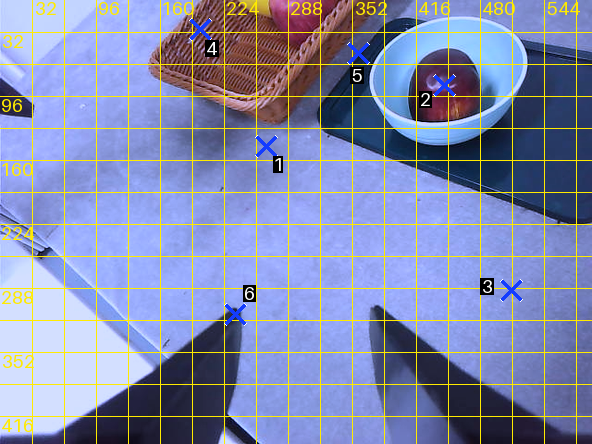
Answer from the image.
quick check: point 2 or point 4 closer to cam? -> point 2
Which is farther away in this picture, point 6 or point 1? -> point 1
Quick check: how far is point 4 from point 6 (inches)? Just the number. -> 18.4
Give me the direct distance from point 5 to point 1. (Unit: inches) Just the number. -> 5.9
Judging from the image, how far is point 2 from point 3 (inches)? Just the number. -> 6.4
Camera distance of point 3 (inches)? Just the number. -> 11.7
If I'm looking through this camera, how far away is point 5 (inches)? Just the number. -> 18.2
